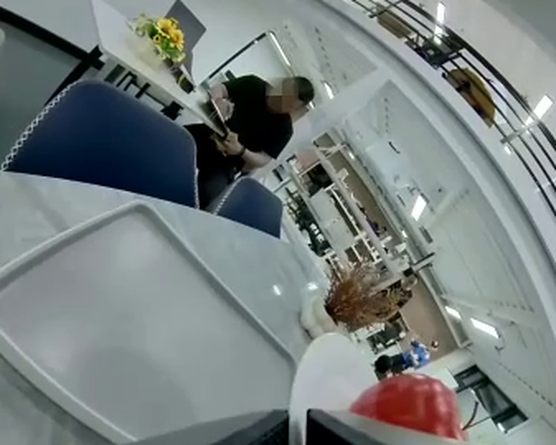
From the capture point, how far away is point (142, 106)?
40.9cm

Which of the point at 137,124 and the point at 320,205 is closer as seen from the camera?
the point at 137,124

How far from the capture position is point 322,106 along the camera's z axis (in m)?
2.934

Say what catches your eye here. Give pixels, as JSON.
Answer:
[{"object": "plate", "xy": [324, 379]}, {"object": "apple", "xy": [409, 406]}]

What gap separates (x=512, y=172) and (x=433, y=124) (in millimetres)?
944

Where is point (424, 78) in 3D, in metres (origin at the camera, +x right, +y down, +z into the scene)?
(1.560, -1.697, 2.495)

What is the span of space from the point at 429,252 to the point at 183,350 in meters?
2.620

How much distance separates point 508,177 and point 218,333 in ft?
9.563

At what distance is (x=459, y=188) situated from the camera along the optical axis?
291.2cm

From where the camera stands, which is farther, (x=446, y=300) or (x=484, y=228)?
(x=446, y=300)

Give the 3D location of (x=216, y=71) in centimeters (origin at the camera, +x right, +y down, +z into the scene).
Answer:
(-140.0, -354.0, 566.4)

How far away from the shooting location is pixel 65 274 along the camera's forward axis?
199 millimetres

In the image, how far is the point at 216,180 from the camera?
148.7cm

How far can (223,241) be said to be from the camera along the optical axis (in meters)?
0.551

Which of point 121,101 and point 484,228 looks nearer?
point 121,101

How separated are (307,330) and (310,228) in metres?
5.042

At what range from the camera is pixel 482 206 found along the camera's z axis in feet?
7.316

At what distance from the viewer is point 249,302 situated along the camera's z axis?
476 millimetres
